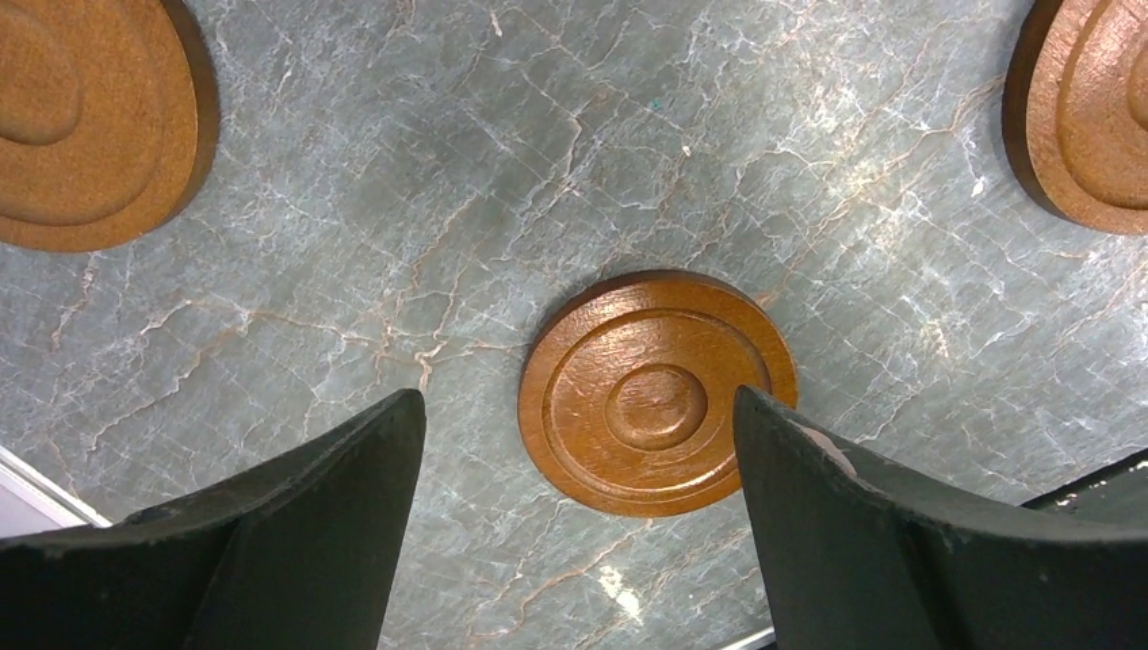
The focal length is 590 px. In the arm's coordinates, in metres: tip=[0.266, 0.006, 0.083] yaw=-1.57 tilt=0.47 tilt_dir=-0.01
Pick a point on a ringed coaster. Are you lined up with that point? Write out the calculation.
Ringed coaster: at (651, 345)
Spot straight below the gripper: (575, 305)
Gap right in the image ≈ 0.028 m
Gap up in the image ≈ -0.016 m
Image right, in the arm's axes = (cos(yaw), sin(yaw)) = (cos(-1.57), sin(-1.57)) = (0.001, -1.000)
Image up, in the arm's axes = (-sin(yaw), cos(yaw)) = (1.000, 0.001)
Move = gap right * image right + gap up * image up = 0.028 * (0.001, -1.000) + (-0.016) * (1.000, 0.001) = (-0.016, -0.028) m
Target = tip + move = (0.266, 0.006) + (-0.016, -0.028) = (0.250, -0.022) m
Distance to move = sqrt((-0.016)^2 + (-0.028)^2) = 0.032 m
Lined up (within 0.02 m)? 0.032 >= 0.02, so no
